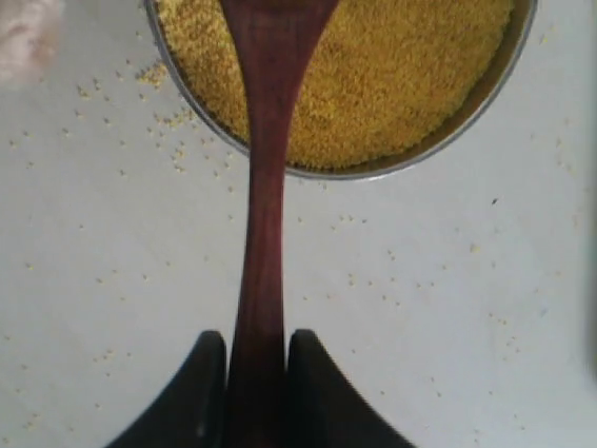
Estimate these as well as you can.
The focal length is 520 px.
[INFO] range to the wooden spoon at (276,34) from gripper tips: 7.3 cm
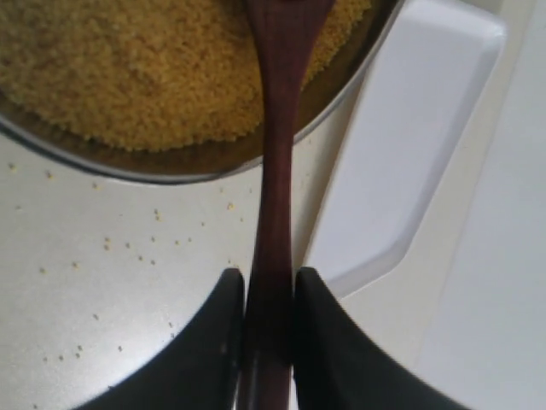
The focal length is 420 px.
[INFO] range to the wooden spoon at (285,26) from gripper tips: 7.4 cm
